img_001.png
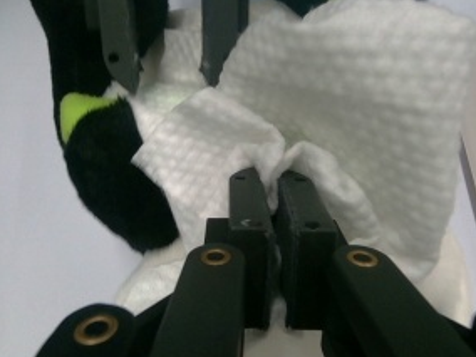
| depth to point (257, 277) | 3.1 in |
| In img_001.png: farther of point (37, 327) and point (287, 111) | point (37, 327) |
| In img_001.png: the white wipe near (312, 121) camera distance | 3.5 in |
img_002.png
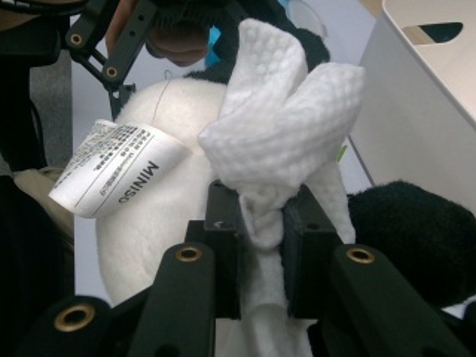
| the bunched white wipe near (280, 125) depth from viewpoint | 3.4 in |
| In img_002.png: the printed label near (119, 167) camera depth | 4.2 in |
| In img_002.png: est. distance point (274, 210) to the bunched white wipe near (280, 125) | 1.0 in |
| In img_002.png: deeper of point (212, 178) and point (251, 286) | point (212, 178) |
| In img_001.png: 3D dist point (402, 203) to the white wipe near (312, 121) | 1.1 in |
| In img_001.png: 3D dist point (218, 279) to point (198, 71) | 3.3 in |
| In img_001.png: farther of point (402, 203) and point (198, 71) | point (198, 71) |
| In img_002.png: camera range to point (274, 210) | 3.7 in |
